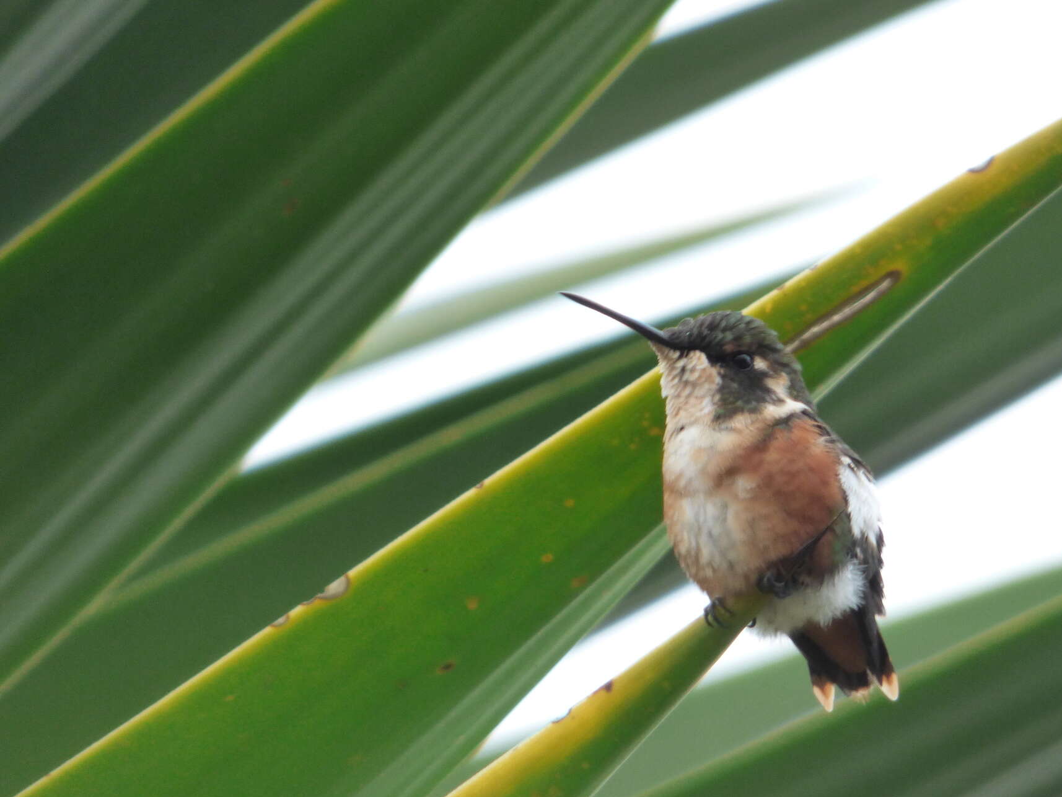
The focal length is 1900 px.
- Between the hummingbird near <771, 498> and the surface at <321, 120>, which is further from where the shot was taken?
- the hummingbird near <771, 498>
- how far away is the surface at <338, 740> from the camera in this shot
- 0.177 metres
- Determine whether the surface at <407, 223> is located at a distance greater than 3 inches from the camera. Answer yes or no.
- yes
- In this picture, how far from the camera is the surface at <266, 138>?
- 0.189 metres
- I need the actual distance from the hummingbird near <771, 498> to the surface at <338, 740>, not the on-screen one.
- 0.129 metres
